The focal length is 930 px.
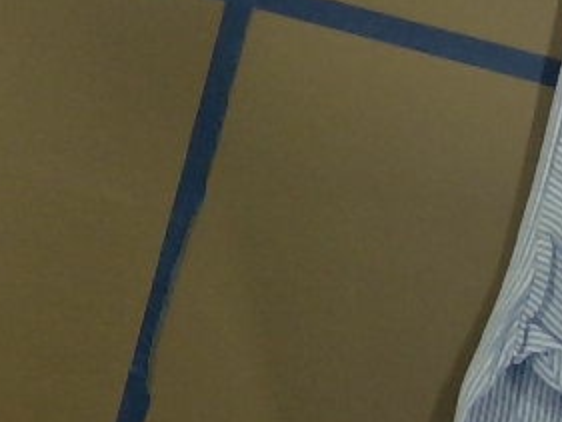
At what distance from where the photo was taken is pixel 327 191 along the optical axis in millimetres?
326

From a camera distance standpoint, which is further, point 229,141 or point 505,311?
point 229,141

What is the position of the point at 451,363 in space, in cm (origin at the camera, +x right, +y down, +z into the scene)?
(5.9, 5.3, 32.2)

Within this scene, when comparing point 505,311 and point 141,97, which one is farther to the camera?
point 141,97

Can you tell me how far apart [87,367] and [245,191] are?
0.264ft

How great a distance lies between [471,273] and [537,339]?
32mm

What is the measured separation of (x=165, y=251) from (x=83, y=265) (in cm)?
2.9

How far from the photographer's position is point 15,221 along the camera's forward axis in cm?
33.7

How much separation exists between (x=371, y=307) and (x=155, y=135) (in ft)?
0.314

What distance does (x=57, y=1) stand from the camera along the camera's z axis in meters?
0.336

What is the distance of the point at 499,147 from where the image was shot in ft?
1.050

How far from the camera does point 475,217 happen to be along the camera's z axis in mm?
321

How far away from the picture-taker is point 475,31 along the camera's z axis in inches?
12.65

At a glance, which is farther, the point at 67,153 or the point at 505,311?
the point at 67,153

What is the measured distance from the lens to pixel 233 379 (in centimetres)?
32.7

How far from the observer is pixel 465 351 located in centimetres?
32.1

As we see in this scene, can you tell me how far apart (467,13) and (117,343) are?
0.167 metres

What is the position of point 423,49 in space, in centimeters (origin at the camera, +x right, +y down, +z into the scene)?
(4.9, -5.7, 32.2)

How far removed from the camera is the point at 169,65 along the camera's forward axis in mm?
332

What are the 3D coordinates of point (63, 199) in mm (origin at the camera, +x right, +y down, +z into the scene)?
(-74, -4, 335)

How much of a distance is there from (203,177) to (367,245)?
0.062 metres
